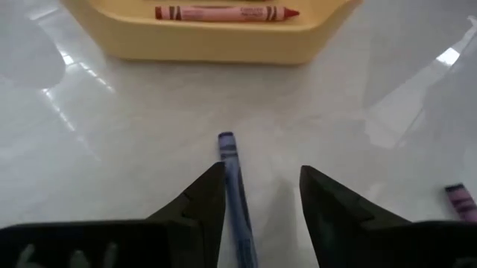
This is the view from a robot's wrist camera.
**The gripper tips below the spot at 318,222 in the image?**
no

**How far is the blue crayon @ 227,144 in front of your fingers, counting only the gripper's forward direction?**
~2.0 cm

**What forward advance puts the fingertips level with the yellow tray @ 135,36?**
~3.6 cm

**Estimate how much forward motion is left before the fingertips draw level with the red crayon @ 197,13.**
~6.5 cm

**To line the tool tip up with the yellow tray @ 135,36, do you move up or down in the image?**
up

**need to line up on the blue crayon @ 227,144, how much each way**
left: 1.7 cm; up: 0.6 cm

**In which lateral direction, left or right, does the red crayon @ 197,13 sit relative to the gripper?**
left

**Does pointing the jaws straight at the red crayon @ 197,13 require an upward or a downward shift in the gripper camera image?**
up

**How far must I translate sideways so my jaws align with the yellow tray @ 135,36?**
left: 6.4 cm

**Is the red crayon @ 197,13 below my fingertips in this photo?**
no

